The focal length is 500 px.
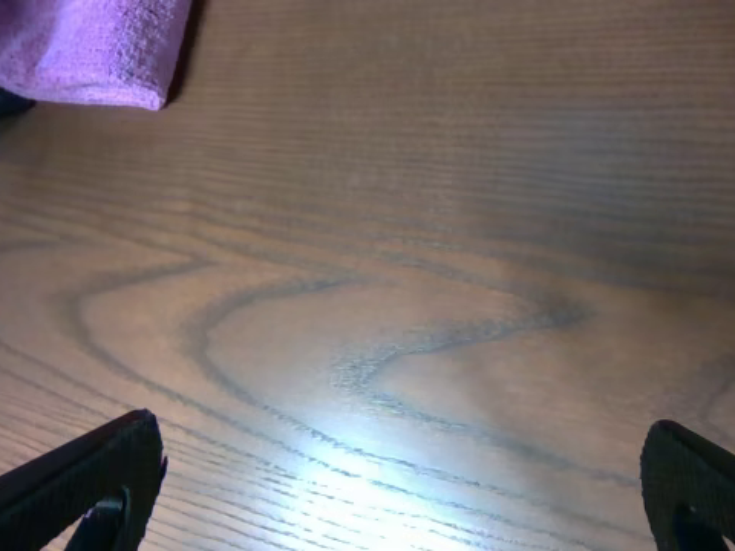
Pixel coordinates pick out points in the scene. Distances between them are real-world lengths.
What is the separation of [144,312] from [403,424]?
6.30 inches

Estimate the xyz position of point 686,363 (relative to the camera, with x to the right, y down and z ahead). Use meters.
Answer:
(0.125, 0.034, 0.186)

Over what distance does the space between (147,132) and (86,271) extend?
91 millimetres

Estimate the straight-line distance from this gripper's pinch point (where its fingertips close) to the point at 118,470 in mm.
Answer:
48

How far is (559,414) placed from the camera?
20.0 centimetres

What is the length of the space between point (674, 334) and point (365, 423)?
0.137 m

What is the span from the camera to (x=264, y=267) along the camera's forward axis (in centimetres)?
26.1

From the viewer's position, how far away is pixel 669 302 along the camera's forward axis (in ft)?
0.627

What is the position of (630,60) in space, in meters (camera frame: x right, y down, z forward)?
(0.116, -0.095, 0.210)

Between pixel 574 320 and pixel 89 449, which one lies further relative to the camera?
pixel 574 320

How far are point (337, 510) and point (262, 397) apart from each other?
0.212ft

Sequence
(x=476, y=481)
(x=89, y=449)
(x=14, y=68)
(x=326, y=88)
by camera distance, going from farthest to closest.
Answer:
(x=14, y=68) → (x=326, y=88) → (x=476, y=481) → (x=89, y=449)

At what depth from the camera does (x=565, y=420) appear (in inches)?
7.83

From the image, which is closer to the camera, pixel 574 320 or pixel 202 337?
pixel 574 320

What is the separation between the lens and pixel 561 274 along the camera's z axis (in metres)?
0.208

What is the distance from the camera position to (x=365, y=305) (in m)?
0.238

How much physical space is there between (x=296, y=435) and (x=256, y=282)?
0.261 feet

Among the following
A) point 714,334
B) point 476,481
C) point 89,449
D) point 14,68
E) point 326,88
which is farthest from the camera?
point 14,68

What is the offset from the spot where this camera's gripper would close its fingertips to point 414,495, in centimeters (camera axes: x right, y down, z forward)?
(1.5, 6.2, 12.2)

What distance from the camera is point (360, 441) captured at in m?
0.229

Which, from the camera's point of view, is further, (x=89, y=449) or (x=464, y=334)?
(x=464, y=334)

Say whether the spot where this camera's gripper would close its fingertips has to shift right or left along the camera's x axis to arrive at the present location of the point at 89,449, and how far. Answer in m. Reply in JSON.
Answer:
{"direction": "left", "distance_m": 0.048}

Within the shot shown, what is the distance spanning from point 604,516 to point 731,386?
70 millimetres

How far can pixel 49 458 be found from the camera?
7.5 centimetres

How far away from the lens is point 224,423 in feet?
0.840

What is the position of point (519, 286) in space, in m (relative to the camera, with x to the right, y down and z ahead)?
(0.067, 0.005, 0.213)

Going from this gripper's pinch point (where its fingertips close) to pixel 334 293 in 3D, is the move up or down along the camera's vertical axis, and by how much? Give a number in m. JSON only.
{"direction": "up", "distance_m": 0.026}
